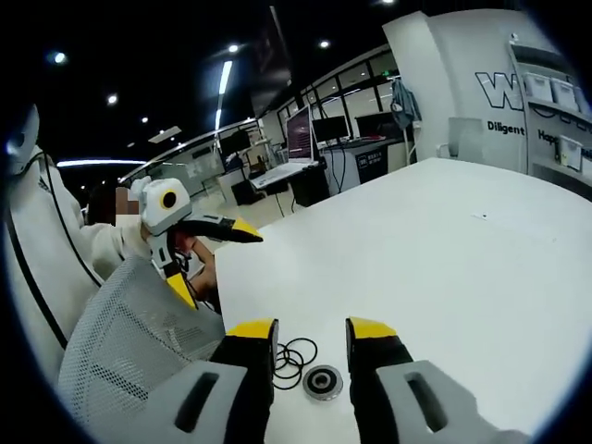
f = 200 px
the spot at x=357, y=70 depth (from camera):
3016 millimeters.
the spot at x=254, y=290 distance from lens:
354 millimeters.
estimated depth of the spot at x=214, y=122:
4541 millimeters.
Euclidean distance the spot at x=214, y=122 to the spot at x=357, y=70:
3968 millimeters.
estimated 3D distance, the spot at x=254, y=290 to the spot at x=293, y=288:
80 millimeters.
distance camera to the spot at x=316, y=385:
155 millimeters.
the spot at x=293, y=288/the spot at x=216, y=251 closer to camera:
The spot at x=293, y=288.
